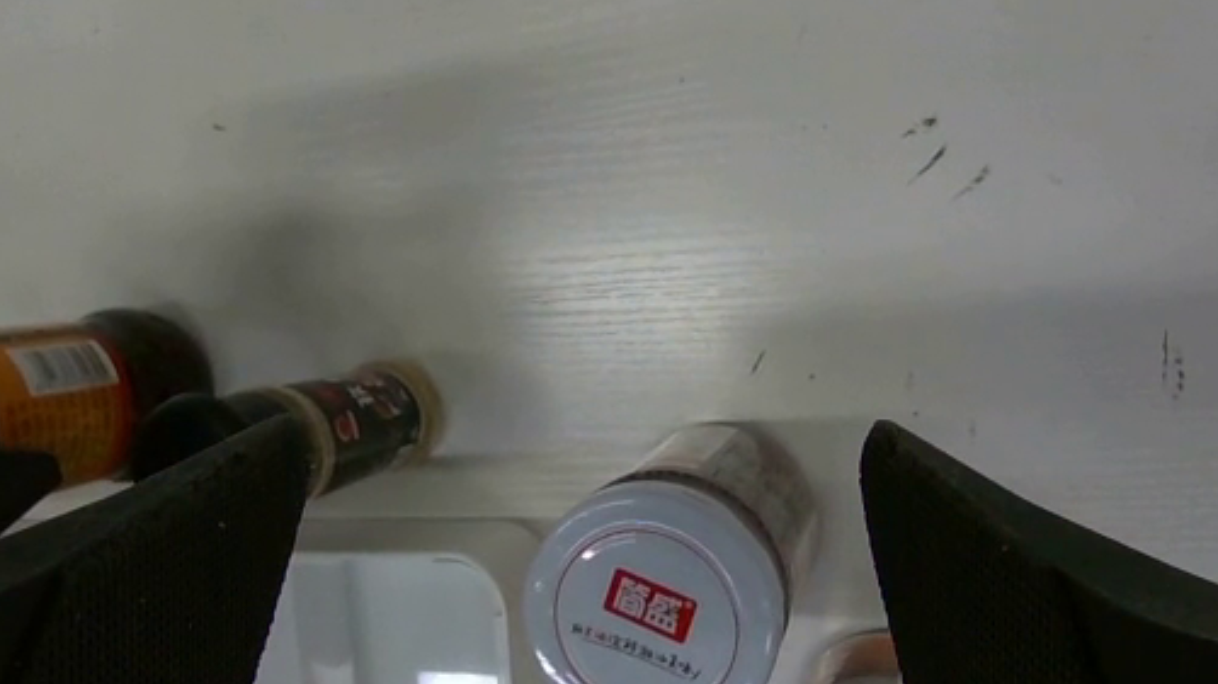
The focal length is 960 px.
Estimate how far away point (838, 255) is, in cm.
29.4
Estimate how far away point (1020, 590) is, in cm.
8.9
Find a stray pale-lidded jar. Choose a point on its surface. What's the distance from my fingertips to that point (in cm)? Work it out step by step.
Where the fingertips would meet: at (581, 440), depth ≈ 14.9 cm
Stray pale-lidded jar: at (663, 580), depth ≈ 21.7 cm
Forward = object depth - fingertip depth = 21.7 - 14.9 = 6.8 cm
Right of the fingertips ≈ 1.6 cm
Down from the fingertips ≈ 4.1 cm
Distance = √(forward² + right² + down²) = √(6.8² + 1.6² + 4.1²) = 8.1 cm
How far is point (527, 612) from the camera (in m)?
0.229
